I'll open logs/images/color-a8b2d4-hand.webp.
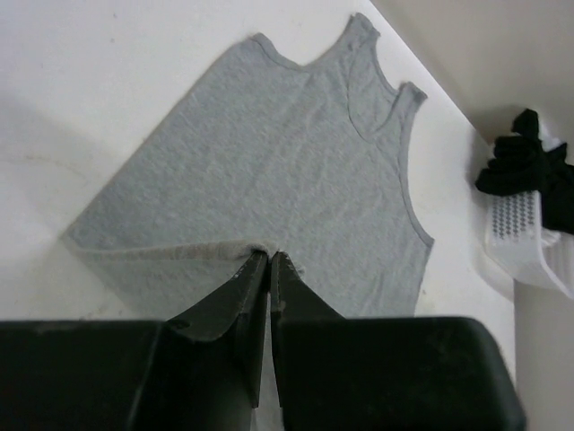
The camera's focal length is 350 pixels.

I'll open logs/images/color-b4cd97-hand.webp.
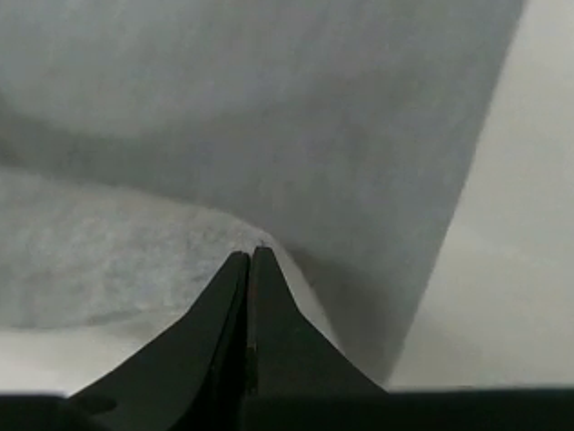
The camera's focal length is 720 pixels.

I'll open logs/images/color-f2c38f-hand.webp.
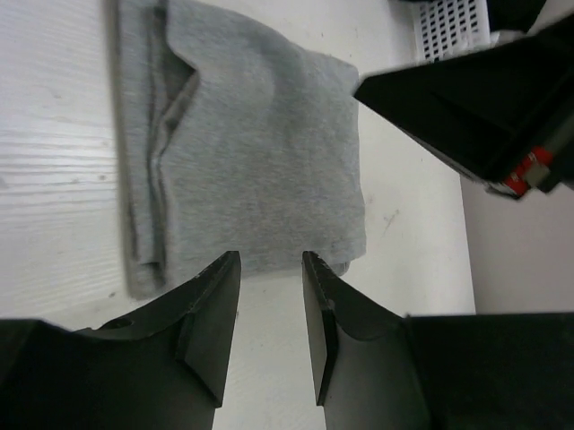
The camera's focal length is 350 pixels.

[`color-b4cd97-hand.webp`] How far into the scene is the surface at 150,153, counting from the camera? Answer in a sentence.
The camera sees the surface at 150,153 at a depth of 30.4 cm.

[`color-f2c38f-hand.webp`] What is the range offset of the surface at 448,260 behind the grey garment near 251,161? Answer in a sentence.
Subtracting the depth of the grey garment near 251,161 from that of the surface at 448,260 gives 32.6 cm.

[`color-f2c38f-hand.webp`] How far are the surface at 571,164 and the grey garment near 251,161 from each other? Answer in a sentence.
The surface at 571,164 and the grey garment near 251,161 sit about 17.4 cm from each other.

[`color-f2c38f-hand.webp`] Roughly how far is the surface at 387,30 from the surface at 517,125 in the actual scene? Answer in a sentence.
In the real scene, the surface at 387,30 and the surface at 517,125 are separated by 37.8 cm, point to point.

